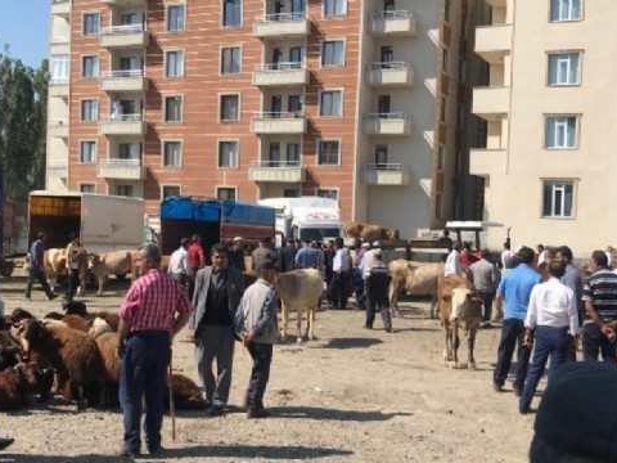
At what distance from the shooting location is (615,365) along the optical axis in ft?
4.98

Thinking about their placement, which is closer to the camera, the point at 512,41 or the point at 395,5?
the point at 512,41

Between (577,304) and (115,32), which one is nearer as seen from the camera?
(577,304)

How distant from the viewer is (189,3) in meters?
49.6

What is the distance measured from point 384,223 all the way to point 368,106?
22.3 feet

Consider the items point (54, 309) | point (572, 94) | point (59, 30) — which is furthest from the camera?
point (59, 30)

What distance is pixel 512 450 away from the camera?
842 centimetres

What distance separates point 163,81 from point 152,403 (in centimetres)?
4482

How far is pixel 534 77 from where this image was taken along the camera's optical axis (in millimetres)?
36327

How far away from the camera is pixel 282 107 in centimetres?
4785

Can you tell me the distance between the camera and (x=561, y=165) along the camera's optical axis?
3600 centimetres

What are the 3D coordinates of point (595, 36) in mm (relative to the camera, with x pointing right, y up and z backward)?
(12537, 8501, -35311)

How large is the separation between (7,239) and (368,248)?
658 inches

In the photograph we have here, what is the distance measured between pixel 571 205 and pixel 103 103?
31.0 meters

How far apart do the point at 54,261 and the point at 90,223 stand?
9.94 ft

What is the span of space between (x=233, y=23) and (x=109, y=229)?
24682 mm

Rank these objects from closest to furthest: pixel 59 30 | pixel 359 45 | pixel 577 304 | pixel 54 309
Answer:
pixel 577 304 → pixel 54 309 → pixel 359 45 → pixel 59 30

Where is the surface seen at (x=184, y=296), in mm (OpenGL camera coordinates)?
(-1258, -658, -8118)

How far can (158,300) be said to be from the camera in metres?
7.67

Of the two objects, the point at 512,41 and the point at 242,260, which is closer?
the point at 242,260

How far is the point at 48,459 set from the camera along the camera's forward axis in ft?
24.4

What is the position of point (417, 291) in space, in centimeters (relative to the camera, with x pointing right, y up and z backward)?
(293, -161, -2173)

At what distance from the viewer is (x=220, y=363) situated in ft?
30.9
